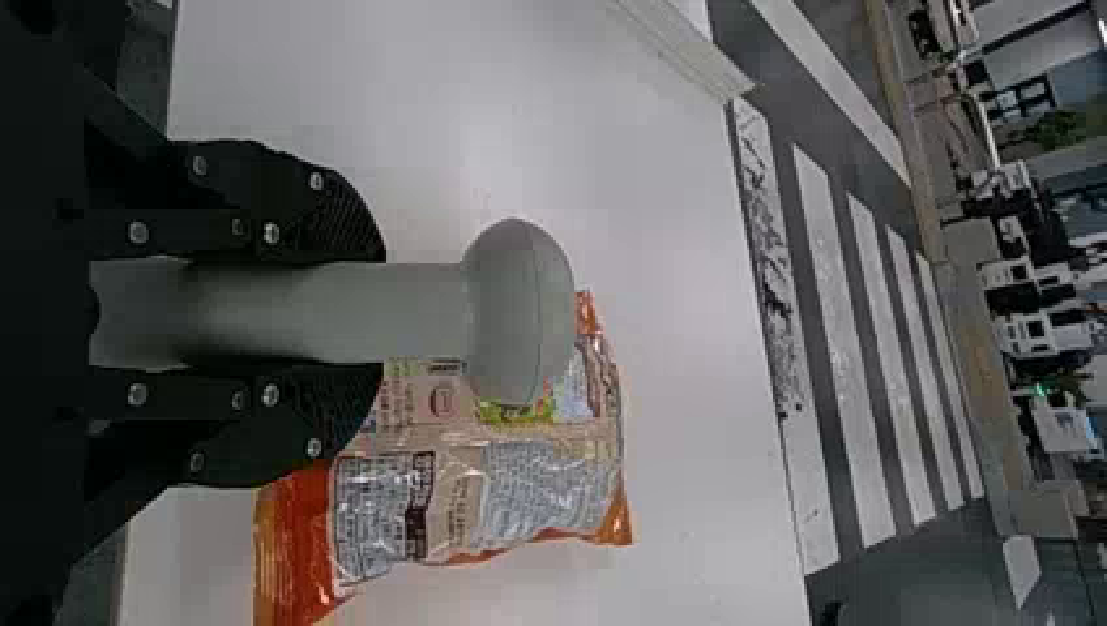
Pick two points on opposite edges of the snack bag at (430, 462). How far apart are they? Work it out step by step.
Real size ~ 19.6 cm
Opposite edges: (256, 506), (618, 415)
Size in the image = sqrt((618 - 256)**2 + (506 - 415)**2) = 373 px
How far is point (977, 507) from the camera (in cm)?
476.7
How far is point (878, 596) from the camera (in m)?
2.764
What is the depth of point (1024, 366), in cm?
788.1
